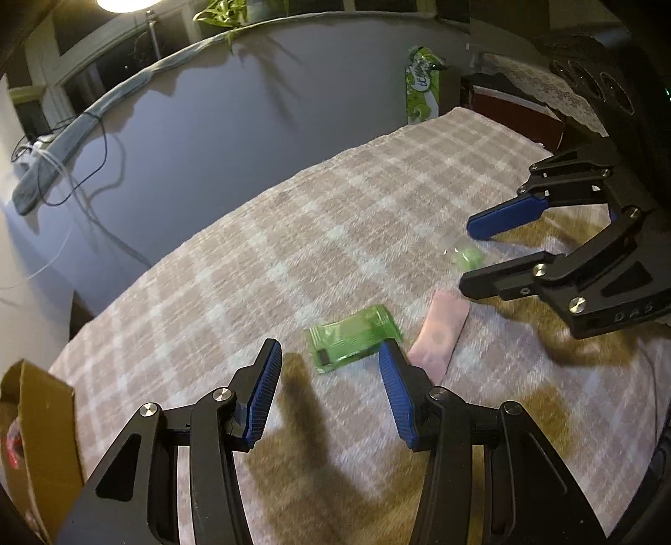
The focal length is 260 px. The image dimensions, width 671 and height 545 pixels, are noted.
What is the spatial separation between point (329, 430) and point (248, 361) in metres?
0.058

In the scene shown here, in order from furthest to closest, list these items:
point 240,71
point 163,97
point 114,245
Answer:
point 114,245 > point 240,71 > point 163,97

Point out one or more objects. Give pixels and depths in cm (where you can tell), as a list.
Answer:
- green snack packet [352, 337]: 12.9 cm
- green carton [421, 84]: 57.5 cm
- brown cardboard box [37, 439]
- green sweet [463, 255]: 15.0 cm
- pink packet [440, 335]: 12.0 cm
- checked tablecloth [335, 218]: 18.5 cm

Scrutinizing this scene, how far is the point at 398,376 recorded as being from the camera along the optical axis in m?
0.089

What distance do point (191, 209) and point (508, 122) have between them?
91.1cm

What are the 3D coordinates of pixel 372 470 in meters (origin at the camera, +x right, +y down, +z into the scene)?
(0.019, 0.087, 0.092)

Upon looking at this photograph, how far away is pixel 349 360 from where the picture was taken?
0.124 meters

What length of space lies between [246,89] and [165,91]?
0.184 m

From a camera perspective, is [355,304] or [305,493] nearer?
[305,493]

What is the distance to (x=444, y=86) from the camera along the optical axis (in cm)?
55.4

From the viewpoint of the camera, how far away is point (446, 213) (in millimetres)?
173

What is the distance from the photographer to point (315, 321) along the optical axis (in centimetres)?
14.1

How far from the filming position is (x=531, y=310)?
11.9 centimetres

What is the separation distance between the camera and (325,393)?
0.387 ft

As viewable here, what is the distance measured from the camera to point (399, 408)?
0.265 feet

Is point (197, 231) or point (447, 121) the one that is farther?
point (197, 231)

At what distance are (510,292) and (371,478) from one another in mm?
107

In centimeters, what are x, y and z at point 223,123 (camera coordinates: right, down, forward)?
(-23.6, -34.0, 46.0)
